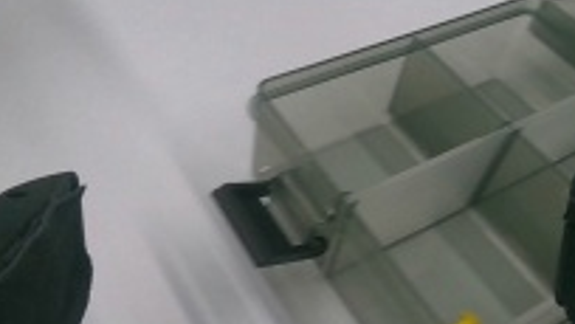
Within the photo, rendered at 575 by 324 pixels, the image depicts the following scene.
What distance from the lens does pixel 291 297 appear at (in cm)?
19.0

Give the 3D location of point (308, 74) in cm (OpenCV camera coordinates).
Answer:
(0.6, -2.8, 19.6)

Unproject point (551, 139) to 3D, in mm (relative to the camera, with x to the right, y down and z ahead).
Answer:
(92, -8, 217)

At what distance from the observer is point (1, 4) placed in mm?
265

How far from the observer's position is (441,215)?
0.21 m

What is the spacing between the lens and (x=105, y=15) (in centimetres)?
26.9

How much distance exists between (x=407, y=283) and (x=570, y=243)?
0.06 meters

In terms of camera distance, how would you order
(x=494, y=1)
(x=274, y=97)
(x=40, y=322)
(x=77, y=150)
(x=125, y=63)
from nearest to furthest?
1. (x=40, y=322)
2. (x=274, y=97)
3. (x=77, y=150)
4. (x=125, y=63)
5. (x=494, y=1)

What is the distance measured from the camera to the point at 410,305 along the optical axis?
148mm

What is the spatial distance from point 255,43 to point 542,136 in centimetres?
12.3

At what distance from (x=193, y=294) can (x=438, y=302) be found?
7.6 centimetres

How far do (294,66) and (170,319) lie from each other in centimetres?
12.4

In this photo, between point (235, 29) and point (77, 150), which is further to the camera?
point (235, 29)

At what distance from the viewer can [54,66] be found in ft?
0.80

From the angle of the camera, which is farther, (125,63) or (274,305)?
(125,63)

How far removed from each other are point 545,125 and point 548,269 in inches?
1.85

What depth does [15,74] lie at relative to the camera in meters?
0.24

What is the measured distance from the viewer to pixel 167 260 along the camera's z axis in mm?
193

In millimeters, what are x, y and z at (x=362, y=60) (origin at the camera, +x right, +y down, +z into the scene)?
(25, -34, 207)

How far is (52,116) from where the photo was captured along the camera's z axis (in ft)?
0.74

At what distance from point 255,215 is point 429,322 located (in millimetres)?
55

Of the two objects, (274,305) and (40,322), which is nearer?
(40,322)

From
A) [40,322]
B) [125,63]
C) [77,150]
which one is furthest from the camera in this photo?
[125,63]
